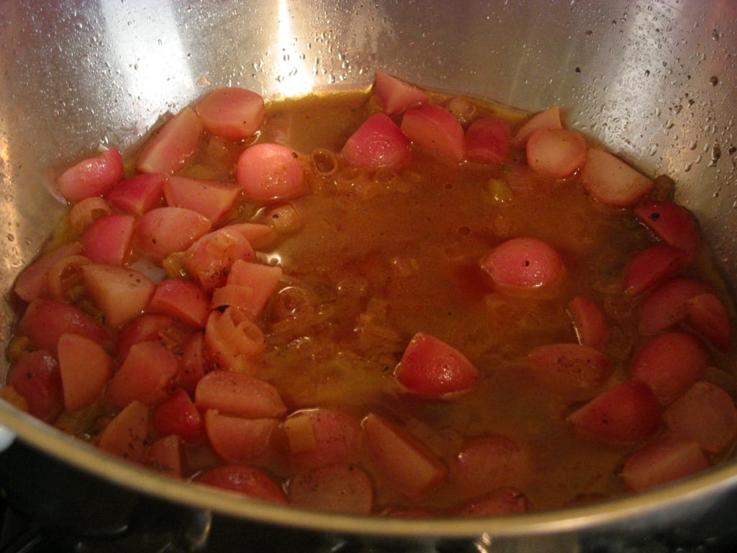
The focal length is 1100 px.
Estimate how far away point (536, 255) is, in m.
0.406
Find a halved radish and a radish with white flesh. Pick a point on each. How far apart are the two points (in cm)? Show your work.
Halved radish: pixel (619, 413), depth: about 36.5 cm
Radish with white flesh: pixel (523, 264), depth: about 40.5 cm
Gap across the image: about 5.6 cm
Depth gap = 40.5 - 36.5 = 4.0 cm
Straight-line distance = sqrt(gap across the image^2 + depth gap^2) = sqrt(5.6^2 + 4.0^2) = 6.9 cm
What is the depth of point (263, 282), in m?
0.395
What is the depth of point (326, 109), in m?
0.474
